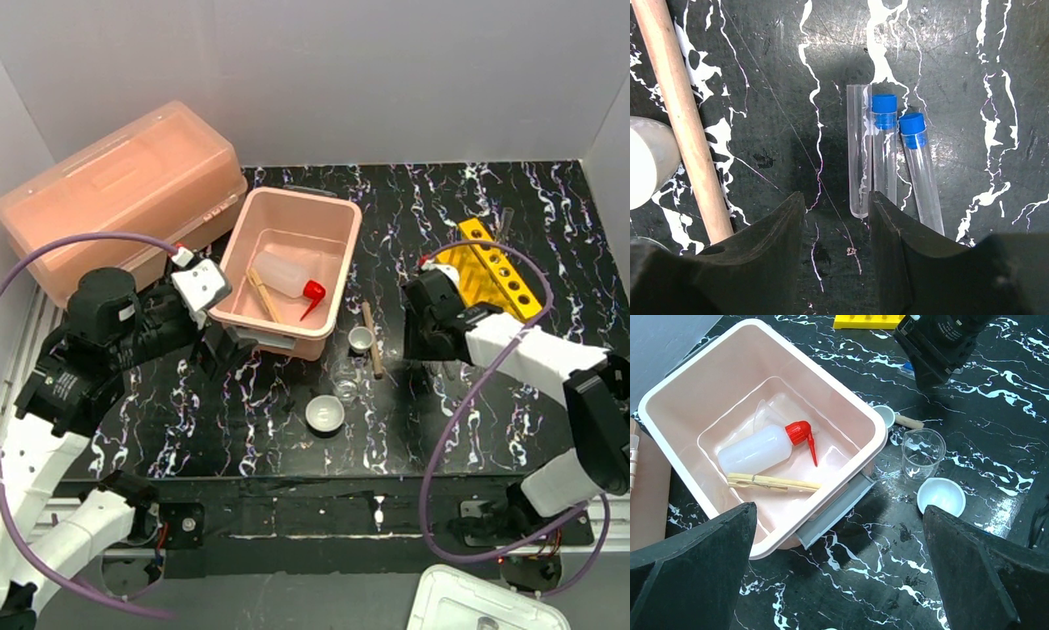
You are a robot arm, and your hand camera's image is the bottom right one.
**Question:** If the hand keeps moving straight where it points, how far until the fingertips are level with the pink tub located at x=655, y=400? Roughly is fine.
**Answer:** About 0.24m.

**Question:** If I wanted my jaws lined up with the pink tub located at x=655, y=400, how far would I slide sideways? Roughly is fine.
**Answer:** About 0.26m to the left.

